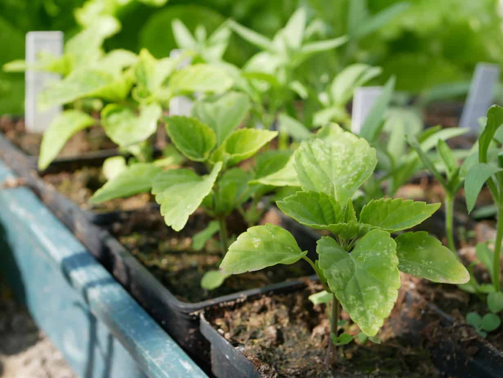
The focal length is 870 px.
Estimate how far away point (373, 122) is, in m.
0.51
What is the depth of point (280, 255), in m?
0.39
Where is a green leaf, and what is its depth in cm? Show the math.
Position in the image: (363, 277)
Edges: (354, 246), (380, 327)
Apparent size = √((380 − 354)² + (327 − 246)²) = 85 px
True size ≈ 3.6 cm
Distance = focal length × true size / apparent size = 870 × 3.6 / 85 = 36.8 cm
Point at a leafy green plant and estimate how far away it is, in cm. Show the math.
Position in the image: (353, 235)
Edges: (293, 195), (463, 282)
Apparent size = √((463 − 293)² + (282 − 195)²) = 191 px
True size ≈ 8.6 cm
Distance = focal length × true size / apparent size = 870 × 8.6 / 191 = 39.2 cm
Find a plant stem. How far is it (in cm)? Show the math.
Position in the image: (334, 330)
Edges: (330, 366), (334, 295)
Apparent size = √((334 − 330)² + (366 − 295)²) = 71 px
True size ≈ 3.4 cm
Distance = focal length × true size / apparent size = 870 × 3.4 / 71 = 41.7 cm
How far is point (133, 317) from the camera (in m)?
0.48
